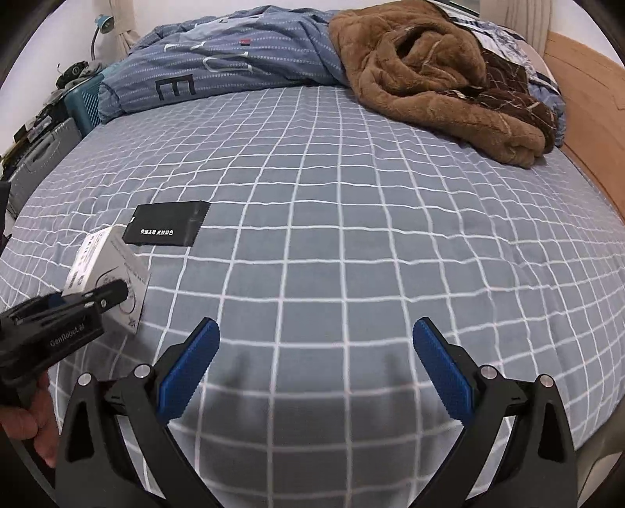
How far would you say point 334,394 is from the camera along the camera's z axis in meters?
0.141

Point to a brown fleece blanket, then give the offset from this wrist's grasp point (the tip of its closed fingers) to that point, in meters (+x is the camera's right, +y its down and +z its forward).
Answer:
(441, 78), offset (0.291, -0.452, 0.271)

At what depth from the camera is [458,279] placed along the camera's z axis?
0.658ft

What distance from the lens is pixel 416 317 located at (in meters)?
0.178

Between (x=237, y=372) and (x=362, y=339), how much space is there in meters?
0.093

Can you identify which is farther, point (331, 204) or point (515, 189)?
point (515, 189)

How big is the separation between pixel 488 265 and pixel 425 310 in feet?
0.338

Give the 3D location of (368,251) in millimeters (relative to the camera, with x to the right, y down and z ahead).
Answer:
(46, -3, 217)

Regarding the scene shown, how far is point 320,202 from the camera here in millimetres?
254

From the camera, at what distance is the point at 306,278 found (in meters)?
0.199

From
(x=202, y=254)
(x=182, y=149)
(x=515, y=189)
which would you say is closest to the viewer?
(x=202, y=254)

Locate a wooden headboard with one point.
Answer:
(586, 105)

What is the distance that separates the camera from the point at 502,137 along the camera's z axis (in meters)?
0.318

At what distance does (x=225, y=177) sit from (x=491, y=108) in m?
0.547

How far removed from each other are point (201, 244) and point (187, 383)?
6.69 inches

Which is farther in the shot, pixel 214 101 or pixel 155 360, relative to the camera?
pixel 214 101

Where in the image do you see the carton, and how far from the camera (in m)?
(113, 269), 0.148 m

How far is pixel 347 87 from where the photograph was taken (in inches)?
23.21

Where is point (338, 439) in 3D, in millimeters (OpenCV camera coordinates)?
(13, 117, 119)

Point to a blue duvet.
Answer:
(234, 54)

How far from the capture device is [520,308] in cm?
18.0
